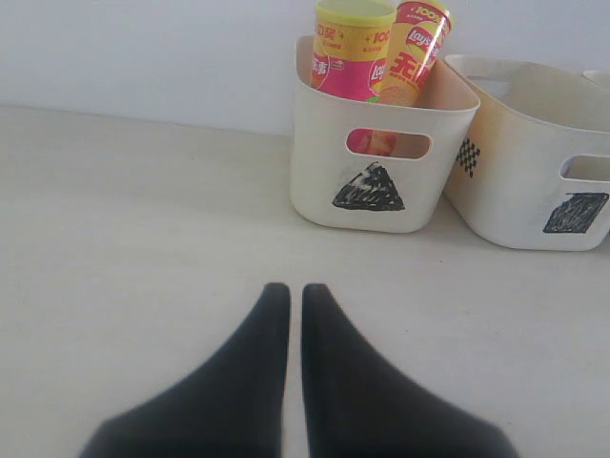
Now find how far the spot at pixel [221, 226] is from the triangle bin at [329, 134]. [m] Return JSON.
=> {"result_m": 0.146}
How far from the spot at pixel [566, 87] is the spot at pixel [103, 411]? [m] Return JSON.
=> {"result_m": 0.627}
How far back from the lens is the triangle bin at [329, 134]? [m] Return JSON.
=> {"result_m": 0.430}
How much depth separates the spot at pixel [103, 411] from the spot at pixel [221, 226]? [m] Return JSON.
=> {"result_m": 0.182}
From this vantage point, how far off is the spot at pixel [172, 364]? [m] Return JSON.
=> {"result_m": 0.331}
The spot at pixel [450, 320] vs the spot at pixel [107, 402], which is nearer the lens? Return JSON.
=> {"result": "spot at pixel [107, 402]"}
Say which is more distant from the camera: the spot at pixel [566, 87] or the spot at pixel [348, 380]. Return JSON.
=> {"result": "spot at pixel [566, 87]"}
